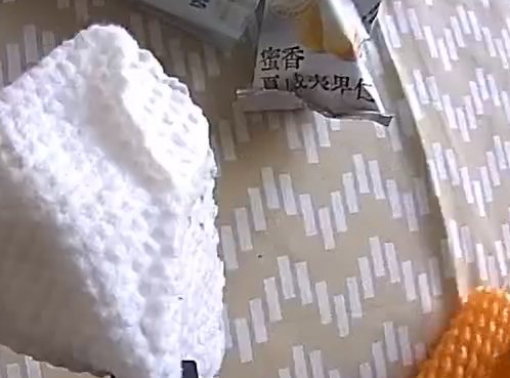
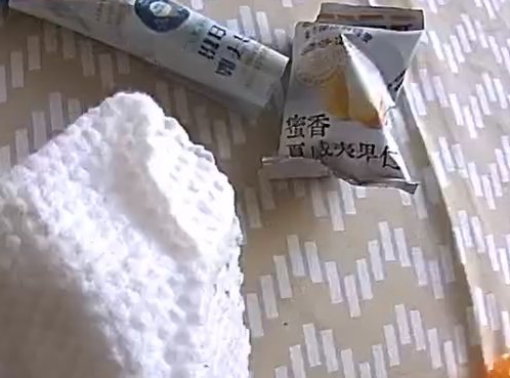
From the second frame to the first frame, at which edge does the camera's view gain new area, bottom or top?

Bottom

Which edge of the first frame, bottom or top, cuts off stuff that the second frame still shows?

Top

